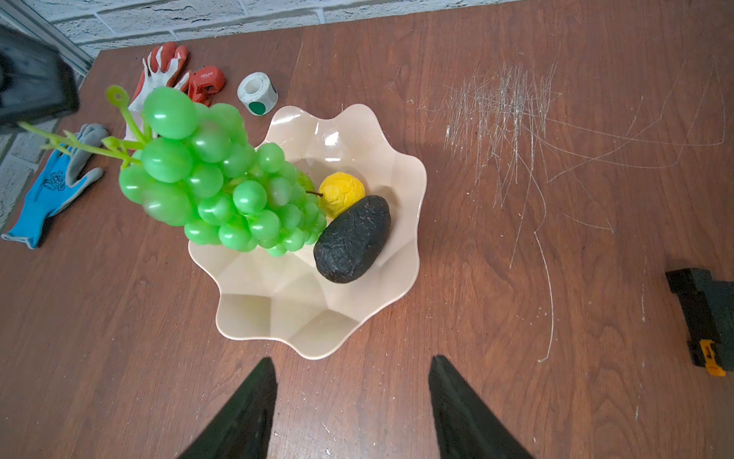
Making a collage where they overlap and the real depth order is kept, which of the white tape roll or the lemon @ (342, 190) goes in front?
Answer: the lemon
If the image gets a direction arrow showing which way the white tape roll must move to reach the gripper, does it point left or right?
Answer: right
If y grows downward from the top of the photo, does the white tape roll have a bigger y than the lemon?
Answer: no
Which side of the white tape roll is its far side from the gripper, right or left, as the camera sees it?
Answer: left
